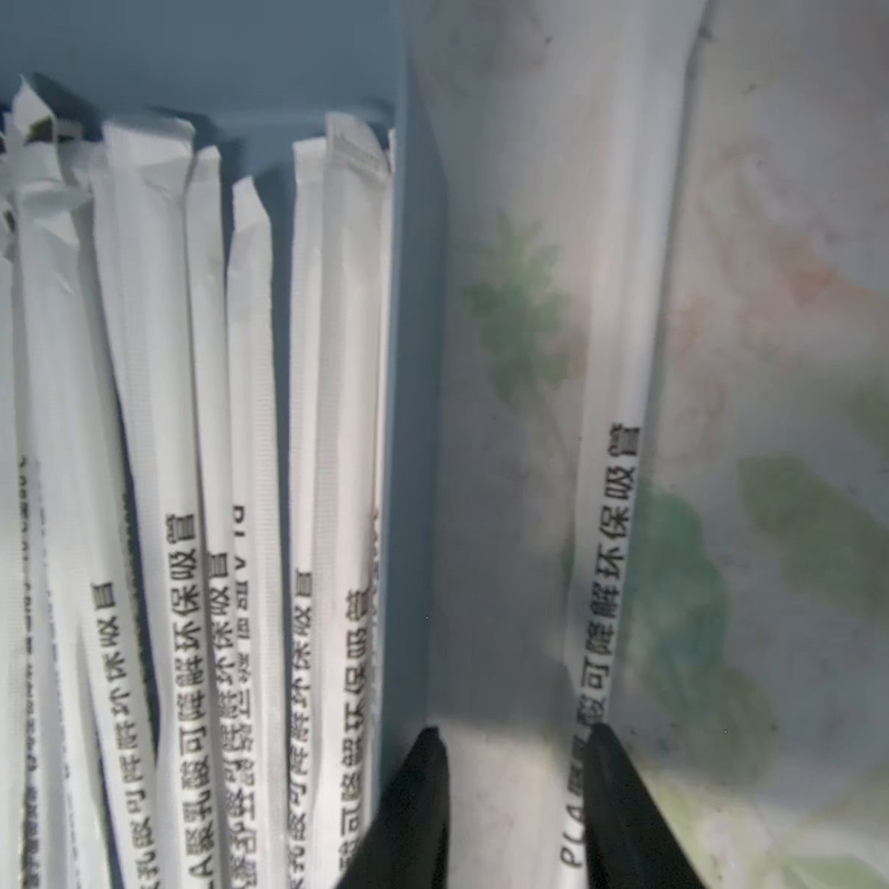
[request] Q: how far are the fingertips from the straws at <146, 346>? Use millimetres. Answer in a sentence.
[reply] Distance is 108 mm.
